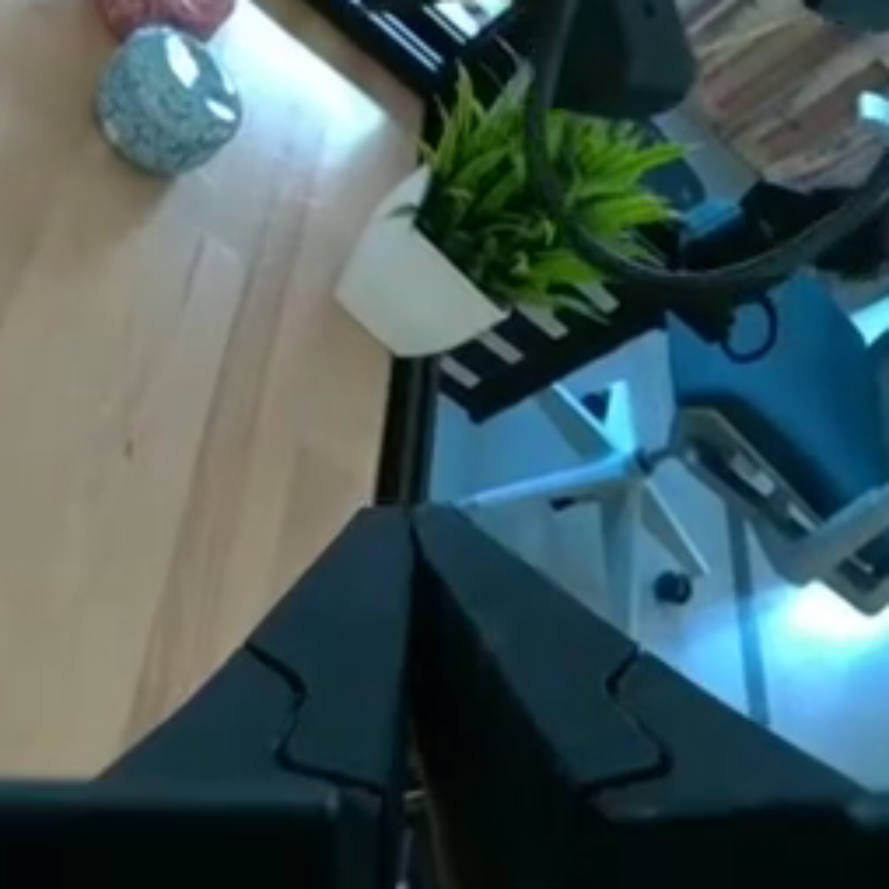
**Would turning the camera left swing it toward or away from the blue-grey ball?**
Toward

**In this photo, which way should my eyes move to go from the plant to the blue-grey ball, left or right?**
Left

